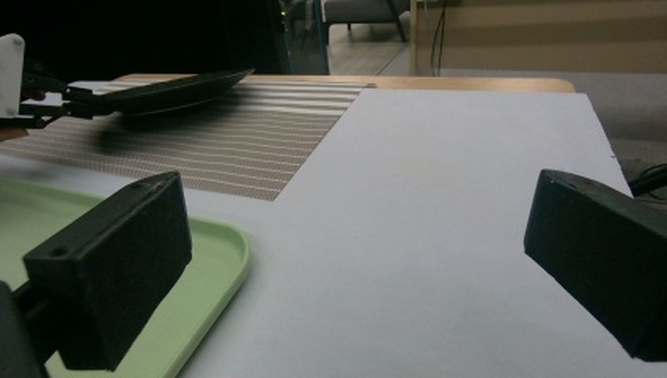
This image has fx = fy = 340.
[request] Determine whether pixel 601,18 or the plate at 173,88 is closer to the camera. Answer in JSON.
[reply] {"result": "plate at 173,88"}
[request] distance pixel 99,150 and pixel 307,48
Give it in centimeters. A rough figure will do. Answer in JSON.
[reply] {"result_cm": 172}
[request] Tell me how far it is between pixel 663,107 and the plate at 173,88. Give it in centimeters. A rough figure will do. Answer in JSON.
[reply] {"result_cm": 223}
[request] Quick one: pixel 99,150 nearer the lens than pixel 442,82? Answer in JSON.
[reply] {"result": true}
